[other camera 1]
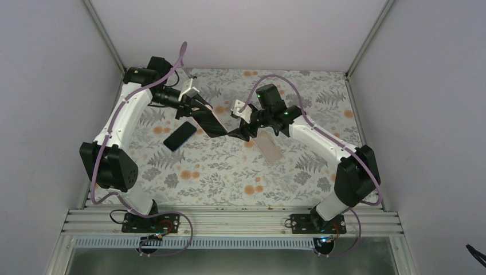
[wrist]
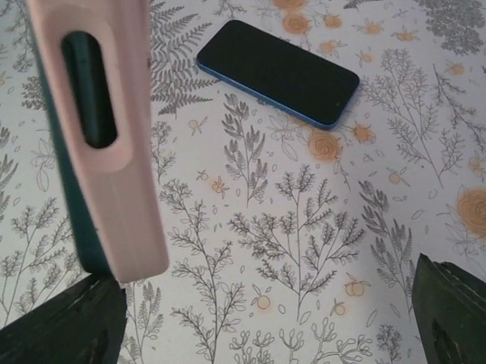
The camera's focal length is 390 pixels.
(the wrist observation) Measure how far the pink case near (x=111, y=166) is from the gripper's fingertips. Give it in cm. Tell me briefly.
roughly 5.2 cm
